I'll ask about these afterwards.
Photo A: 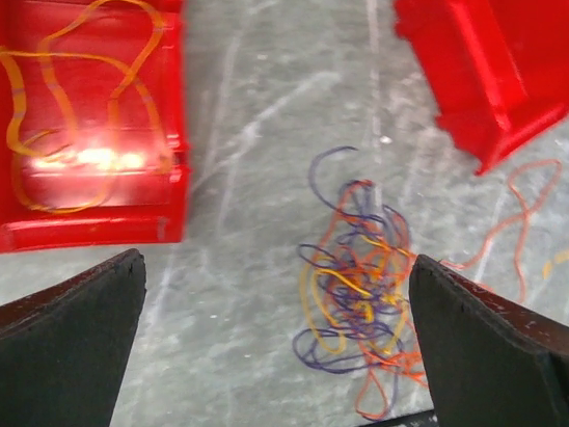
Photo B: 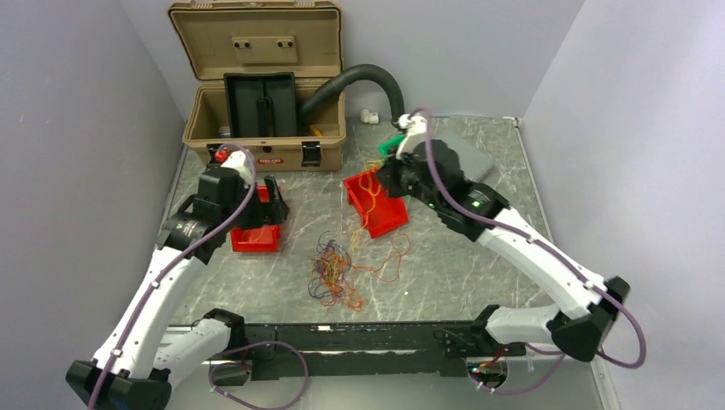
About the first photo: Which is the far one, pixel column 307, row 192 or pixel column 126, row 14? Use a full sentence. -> Measured from the camera, the farther of pixel column 307, row 192 and pixel column 126, row 14 is pixel column 307, row 192.
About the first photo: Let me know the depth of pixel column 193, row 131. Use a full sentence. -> Pixel column 193, row 131 is at a depth of 13.6 in.
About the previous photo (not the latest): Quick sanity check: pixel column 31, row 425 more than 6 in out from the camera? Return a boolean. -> false
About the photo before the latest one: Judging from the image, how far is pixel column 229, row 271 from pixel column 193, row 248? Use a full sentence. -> Pixel column 229, row 271 and pixel column 193, row 248 are 1.4 in apart.
